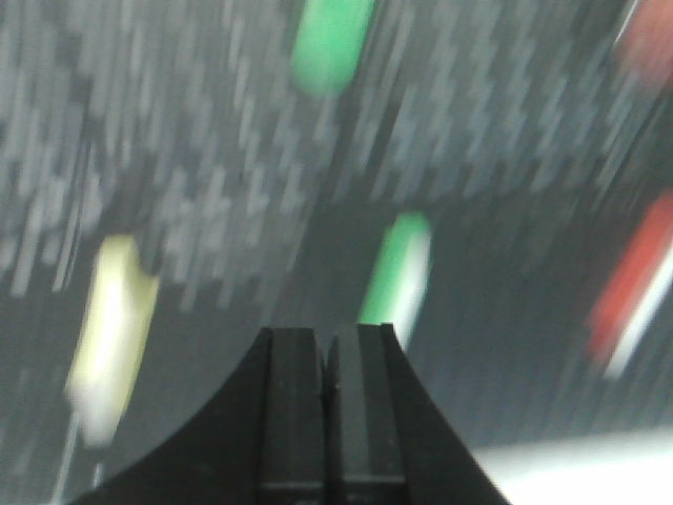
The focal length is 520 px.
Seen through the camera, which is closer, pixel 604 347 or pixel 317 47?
pixel 317 47

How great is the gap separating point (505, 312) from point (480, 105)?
0.357 ft

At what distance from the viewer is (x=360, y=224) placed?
0.23 m

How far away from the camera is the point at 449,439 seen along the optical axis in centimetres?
7.5

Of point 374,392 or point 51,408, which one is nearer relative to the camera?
point 374,392

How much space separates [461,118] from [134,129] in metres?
0.13

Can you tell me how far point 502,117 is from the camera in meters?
0.22

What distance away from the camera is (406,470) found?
0.07 m

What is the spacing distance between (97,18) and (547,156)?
19.0 centimetres

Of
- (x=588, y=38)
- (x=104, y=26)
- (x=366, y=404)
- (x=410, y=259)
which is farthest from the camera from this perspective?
(x=410, y=259)

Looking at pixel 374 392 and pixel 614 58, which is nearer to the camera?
pixel 374 392

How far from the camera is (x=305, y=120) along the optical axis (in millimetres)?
211

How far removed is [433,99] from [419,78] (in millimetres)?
11

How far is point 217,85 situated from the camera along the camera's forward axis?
0.656ft

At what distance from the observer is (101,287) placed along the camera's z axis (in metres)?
0.23

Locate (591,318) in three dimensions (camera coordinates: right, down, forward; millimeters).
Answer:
(133, 44, 263)

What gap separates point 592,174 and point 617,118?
0.087 feet

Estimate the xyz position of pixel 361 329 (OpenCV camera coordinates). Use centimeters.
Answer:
(0.7, 2.0, 10.3)

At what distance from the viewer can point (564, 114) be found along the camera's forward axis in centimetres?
22.4

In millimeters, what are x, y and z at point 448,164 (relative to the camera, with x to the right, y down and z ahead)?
(53, -29, 227)

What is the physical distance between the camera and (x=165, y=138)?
207 mm

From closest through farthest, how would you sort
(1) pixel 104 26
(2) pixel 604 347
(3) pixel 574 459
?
(1) pixel 104 26 < (2) pixel 604 347 < (3) pixel 574 459

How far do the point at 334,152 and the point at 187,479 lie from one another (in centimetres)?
16.9
